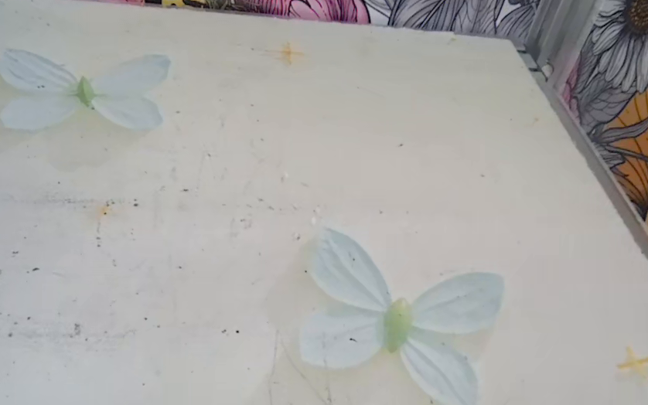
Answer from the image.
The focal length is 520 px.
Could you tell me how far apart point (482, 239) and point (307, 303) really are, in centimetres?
~11.0cm

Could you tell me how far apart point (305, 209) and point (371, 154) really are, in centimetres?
~6.5cm

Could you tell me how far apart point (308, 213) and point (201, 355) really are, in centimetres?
~9.9cm

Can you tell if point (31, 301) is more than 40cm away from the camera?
nope

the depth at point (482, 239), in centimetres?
~28.9cm

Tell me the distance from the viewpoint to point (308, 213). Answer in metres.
~0.287m

